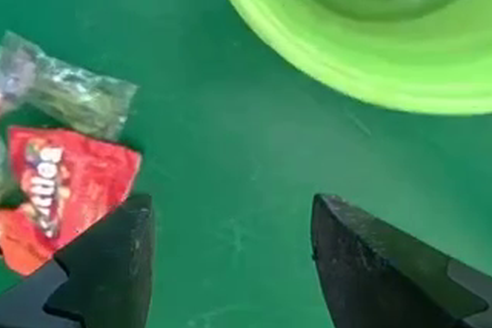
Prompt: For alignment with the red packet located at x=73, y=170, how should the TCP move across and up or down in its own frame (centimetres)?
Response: Left 8.0 cm / down 5.8 cm.

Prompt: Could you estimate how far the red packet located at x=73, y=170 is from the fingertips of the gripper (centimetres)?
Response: Roughly 18.5 cm.

